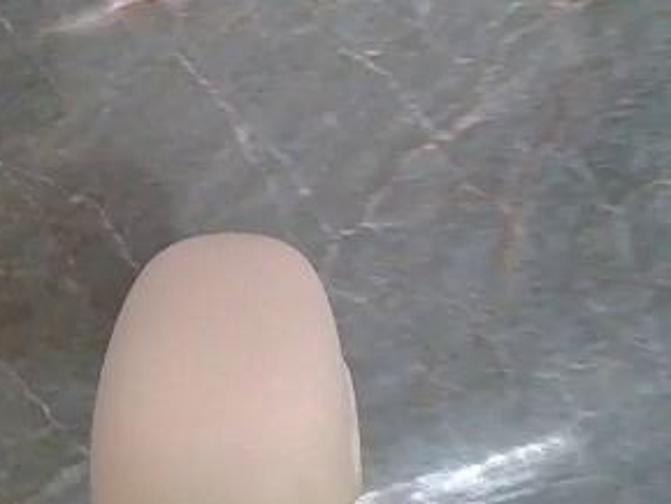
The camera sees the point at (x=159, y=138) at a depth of 11.9 centimeters.
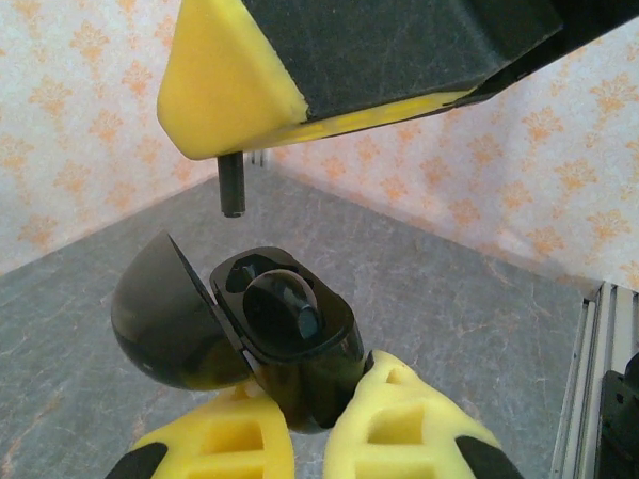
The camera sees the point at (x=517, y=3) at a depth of 7.0 centimeters.
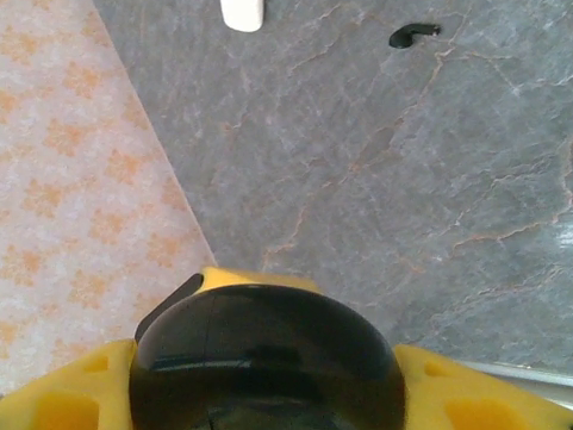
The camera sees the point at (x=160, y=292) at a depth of 71.9 centimeters.
